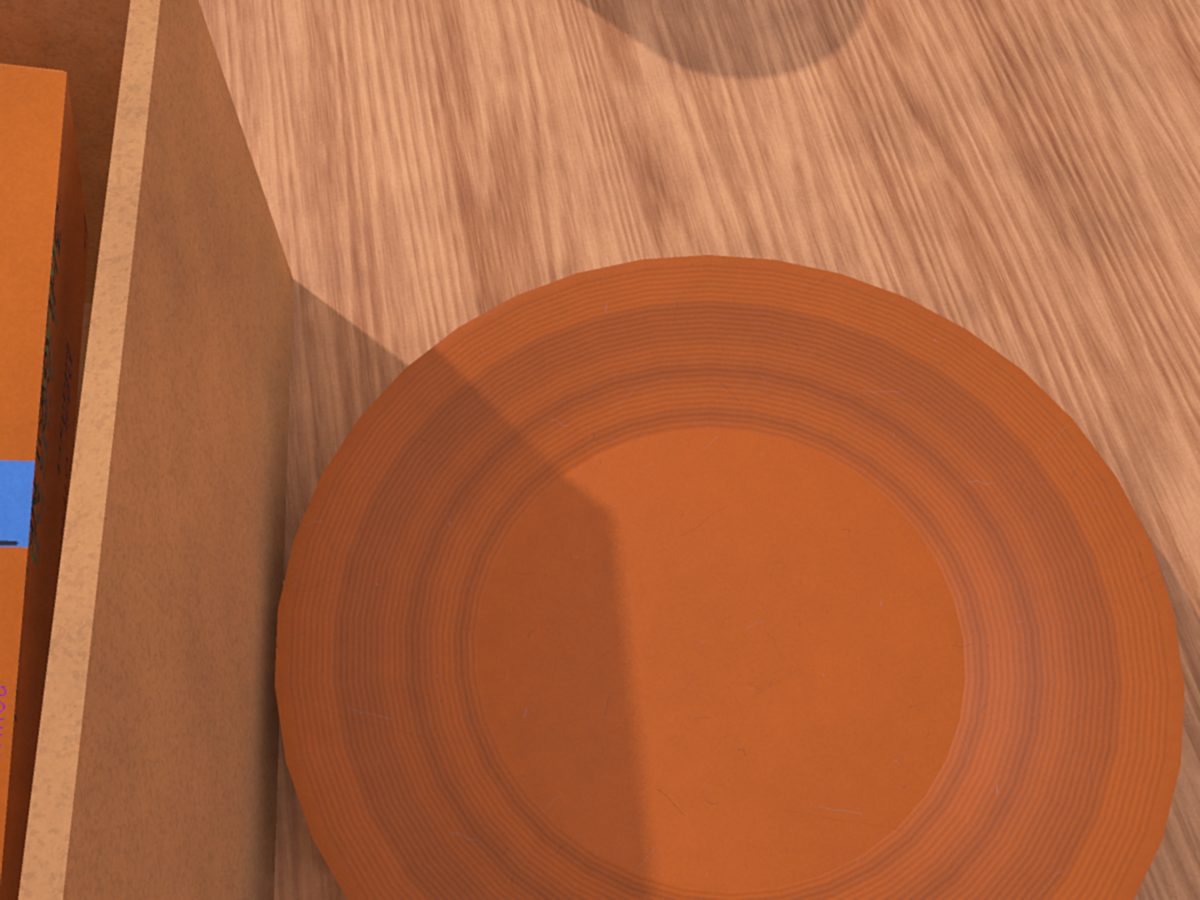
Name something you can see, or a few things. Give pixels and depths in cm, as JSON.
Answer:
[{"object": "plate", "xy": [725, 611], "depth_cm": 30.8}]

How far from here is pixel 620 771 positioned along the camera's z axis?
0.289 m

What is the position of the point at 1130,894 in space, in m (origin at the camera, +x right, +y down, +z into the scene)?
(0.108, 0.090, 0.260)

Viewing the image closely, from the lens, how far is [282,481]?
1.065 feet

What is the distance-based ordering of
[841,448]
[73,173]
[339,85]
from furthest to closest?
[339,85] > [841,448] > [73,173]

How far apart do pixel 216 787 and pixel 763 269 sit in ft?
0.616

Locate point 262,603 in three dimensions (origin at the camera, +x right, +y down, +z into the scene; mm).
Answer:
(-77, 35, 291)

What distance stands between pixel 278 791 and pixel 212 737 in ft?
0.182

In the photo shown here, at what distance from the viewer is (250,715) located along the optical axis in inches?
10.69

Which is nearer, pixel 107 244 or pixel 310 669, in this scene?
pixel 107 244

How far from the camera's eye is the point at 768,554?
0.316 meters

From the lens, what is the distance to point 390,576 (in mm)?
303

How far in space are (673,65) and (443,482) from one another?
6.60 inches

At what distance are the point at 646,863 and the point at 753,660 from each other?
2.10 inches

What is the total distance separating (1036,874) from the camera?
10.54 inches

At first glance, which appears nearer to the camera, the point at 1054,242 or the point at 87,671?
the point at 87,671

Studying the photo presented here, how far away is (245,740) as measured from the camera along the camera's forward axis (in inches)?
10.45

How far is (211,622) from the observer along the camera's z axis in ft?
0.808
